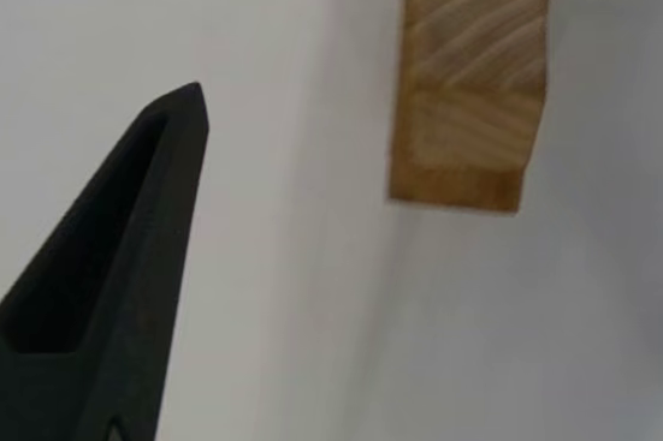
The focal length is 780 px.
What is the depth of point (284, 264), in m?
0.225
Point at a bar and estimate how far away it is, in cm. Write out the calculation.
Location: (456, 184)
Edge pixels: (398, 53), (547, 66)
Apparent span = √((547 − 398)² + (66 − 53)²) = 150 px
Real span ≈ 2.9 cm
Distance from the camera = focal length × real span / apparent span = 780 × 2.9 / 150 = 15.1 cm
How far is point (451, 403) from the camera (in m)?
0.238
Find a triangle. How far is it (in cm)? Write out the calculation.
Location: (478, 41)
Edge pixels: (398, 53), (547, 66)
Apparent span = √((547 − 398)² + (66 − 53)²) = 150 px
Real span ≈ 2.9 cm
Distance from the camera = focal length × real span / apparent span = 780 × 2.9 / 150 = 15.1 cm
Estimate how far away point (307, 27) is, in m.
0.203
